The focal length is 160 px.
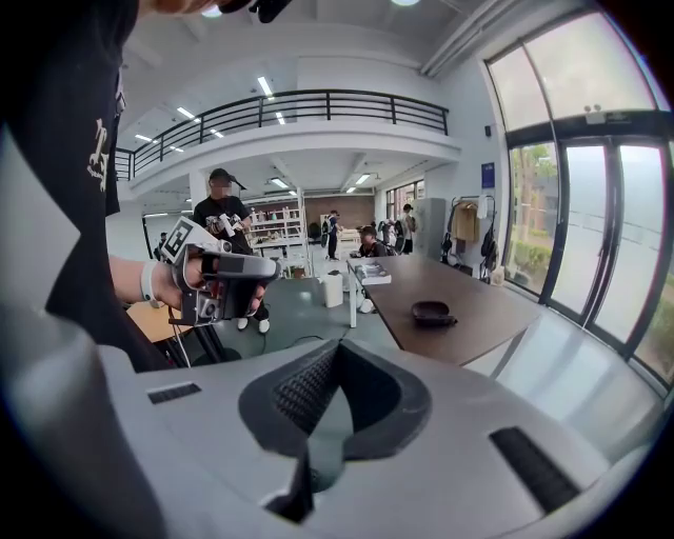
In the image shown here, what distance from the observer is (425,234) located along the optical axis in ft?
11.87

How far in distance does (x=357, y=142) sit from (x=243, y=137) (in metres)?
1.99

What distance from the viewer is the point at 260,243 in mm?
3009

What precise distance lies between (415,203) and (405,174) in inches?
59.00

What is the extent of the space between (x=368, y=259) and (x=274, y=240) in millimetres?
2407

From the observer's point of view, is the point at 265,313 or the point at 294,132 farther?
the point at 294,132

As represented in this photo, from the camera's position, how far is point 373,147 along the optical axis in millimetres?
2400

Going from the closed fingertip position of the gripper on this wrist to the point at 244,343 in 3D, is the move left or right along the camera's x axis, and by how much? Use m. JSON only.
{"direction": "left", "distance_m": 1.011}

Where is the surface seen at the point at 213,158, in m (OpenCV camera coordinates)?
(-2.377, -1.992, 2.186)

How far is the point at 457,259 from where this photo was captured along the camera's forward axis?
110.44 inches

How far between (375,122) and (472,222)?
2.56 meters

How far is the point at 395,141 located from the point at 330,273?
8.638ft

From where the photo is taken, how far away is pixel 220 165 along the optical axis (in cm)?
236.4

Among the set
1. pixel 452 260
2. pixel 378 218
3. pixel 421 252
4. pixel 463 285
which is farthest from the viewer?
pixel 378 218

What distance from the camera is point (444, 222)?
3412 mm

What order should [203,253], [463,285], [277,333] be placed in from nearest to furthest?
[203,253], [463,285], [277,333]

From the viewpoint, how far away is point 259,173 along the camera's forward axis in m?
3.99

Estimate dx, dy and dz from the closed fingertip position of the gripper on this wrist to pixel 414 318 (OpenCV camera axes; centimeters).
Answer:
(31.4, 17.0, 49.9)

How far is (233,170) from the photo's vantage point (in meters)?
3.35

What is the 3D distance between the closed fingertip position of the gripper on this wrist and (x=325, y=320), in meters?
1.88

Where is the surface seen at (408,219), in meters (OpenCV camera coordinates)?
(1.675, -1.111, 3.681)

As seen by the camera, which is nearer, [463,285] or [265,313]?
[463,285]

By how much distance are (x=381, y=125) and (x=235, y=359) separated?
154.44 inches

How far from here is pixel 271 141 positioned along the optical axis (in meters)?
2.23

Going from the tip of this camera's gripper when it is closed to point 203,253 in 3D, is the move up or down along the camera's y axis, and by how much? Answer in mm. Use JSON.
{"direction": "up", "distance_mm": 68}

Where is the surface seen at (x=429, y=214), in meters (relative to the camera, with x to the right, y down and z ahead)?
(2.115, -1.196, 3.414)

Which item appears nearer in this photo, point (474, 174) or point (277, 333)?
point (277, 333)
